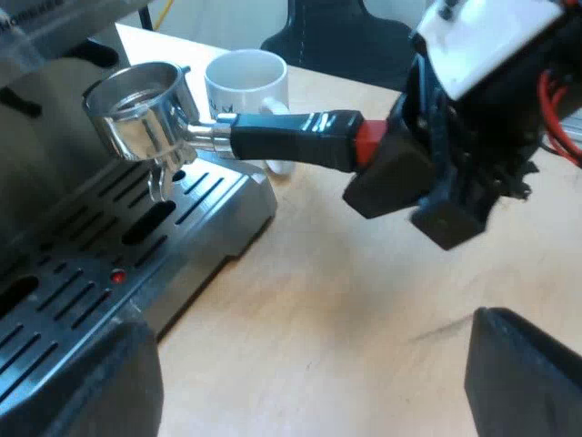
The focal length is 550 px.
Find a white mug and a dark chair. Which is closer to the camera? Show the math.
White mug: pixel (247, 80), depth ≈ 57.4 cm
Dark chair: pixel (346, 37), depth ≈ 120.4 cm
Depths: 57.4 < 120.4
Closer: white mug
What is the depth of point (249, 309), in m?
0.443
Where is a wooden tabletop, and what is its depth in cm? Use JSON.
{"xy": [364, 290], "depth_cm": 45.5}
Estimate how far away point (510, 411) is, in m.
0.099
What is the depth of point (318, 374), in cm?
40.0
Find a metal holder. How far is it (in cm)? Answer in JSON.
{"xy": [145, 109], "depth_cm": 32.3}
